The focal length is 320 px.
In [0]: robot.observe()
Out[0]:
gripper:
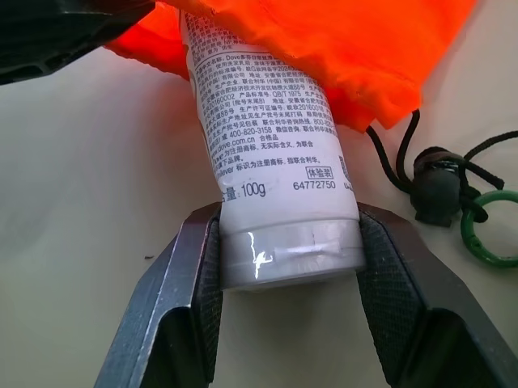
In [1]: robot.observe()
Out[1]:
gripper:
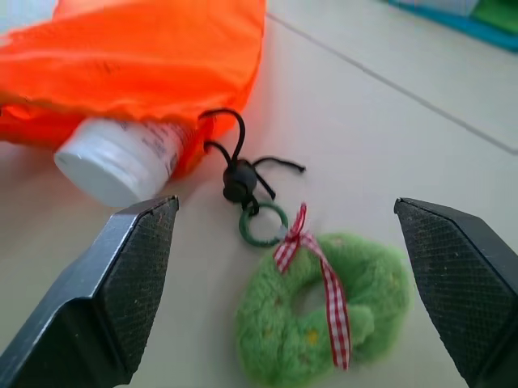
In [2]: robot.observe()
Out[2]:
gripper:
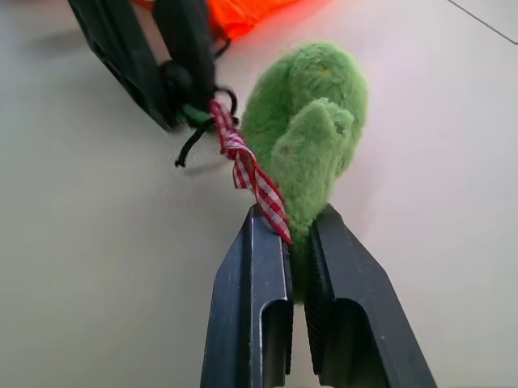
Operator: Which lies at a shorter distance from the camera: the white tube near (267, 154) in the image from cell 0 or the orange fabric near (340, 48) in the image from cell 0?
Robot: white tube
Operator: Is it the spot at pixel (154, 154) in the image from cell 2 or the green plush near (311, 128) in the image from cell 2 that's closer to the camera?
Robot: green plush near (311, 128) in the image from cell 2
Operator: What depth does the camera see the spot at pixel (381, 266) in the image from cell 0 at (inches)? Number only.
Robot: 2.8
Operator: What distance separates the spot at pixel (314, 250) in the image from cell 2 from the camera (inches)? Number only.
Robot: 2.6
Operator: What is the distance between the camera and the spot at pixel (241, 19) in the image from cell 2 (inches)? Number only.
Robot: 6.6
